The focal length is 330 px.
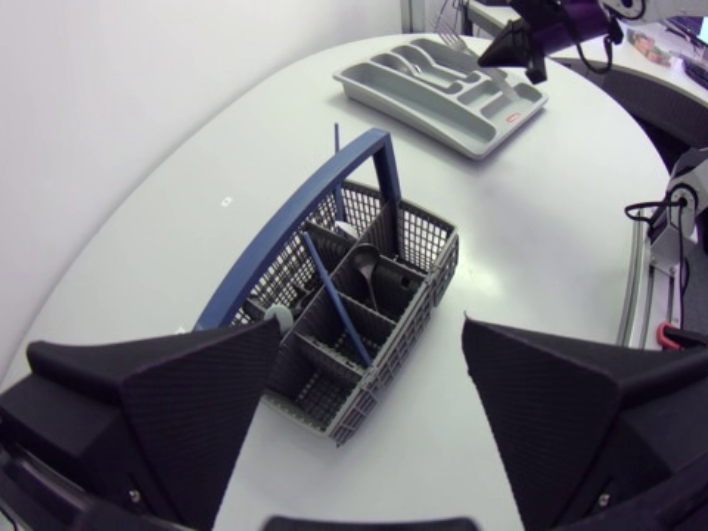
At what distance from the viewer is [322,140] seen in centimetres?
57.4

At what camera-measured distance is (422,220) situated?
323 mm

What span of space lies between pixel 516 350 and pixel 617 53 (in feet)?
4.321

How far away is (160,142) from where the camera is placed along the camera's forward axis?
0.619 m

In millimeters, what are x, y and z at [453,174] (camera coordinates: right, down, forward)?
(154, -140, 488)

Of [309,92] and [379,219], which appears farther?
[309,92]

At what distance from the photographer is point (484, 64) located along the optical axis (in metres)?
0.368

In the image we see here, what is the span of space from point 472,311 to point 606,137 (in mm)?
493

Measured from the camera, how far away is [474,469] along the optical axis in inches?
11.25

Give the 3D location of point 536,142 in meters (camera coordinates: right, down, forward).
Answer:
(0.327, -0.217, 0.507)

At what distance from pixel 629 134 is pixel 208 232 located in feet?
2.789

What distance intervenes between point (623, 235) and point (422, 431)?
0.407 m

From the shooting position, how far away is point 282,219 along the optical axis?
7.88 inches

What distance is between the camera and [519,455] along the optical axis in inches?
2.69

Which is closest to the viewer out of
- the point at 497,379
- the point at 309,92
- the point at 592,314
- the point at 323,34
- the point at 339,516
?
the point at 497,379

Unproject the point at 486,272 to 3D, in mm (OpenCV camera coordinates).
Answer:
(166, 10, 399)

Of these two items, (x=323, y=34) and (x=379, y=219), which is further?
(x=323, y=34)

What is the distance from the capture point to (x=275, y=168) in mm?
553

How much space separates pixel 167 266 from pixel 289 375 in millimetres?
311

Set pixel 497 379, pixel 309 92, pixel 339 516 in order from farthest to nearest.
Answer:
pixel 309 92 > pixel 339 516 > pixel 497 379

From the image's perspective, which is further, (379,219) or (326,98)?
(326,98)

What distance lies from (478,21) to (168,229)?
1.345 meters

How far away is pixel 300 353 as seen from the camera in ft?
0.989
